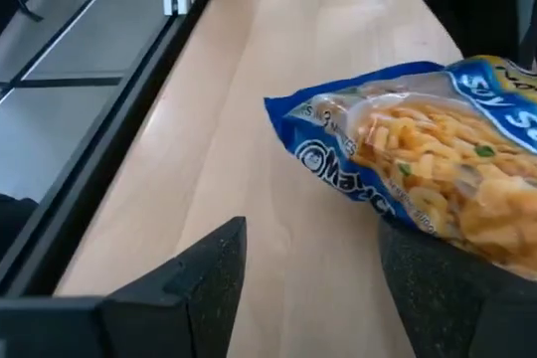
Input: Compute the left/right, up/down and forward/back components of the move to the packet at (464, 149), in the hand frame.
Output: right 3.6 cm; up 3.3 cm; back 1.4 cm
